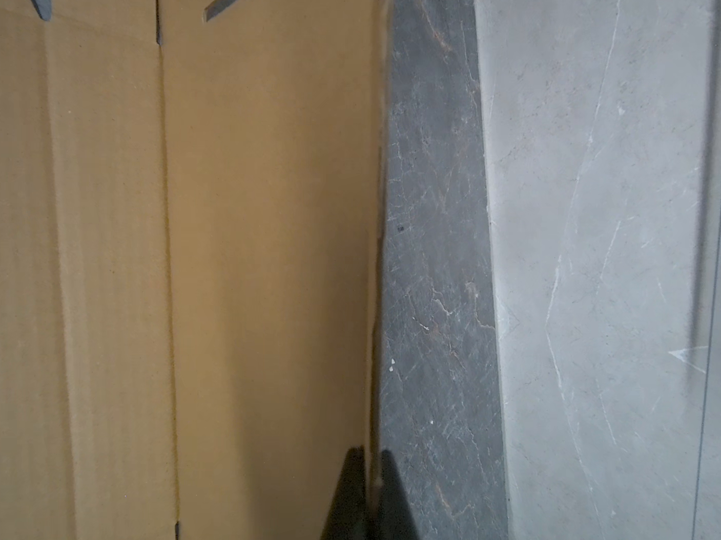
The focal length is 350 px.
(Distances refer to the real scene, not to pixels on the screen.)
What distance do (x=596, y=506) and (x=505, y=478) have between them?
131 mm

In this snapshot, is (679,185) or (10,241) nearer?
(10,241)

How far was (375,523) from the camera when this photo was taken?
67 millimetres

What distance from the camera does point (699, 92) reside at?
30.7 centimetres

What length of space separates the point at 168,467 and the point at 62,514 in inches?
1.99

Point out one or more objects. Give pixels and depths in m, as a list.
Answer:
- paper box (115,280): 0.199 m

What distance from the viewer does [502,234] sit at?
48.3cm

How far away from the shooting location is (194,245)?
0.195m

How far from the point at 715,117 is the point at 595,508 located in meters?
0.500

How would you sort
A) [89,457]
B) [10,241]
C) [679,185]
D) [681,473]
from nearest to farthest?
[10,241], [89,457], [679,185], [681,473]

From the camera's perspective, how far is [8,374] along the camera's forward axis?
173mm

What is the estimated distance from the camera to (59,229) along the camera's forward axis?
7.15 inches

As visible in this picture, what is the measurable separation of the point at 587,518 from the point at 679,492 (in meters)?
0.149

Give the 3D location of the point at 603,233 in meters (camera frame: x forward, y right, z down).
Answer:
(0.393, 0.287, -0.040)

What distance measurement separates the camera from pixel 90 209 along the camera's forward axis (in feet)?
0.623

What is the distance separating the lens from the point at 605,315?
41.5 cm

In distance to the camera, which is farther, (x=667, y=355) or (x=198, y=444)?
(x=667, y=355)

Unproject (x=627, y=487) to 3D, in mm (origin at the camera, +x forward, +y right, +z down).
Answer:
(451, 363, 275)
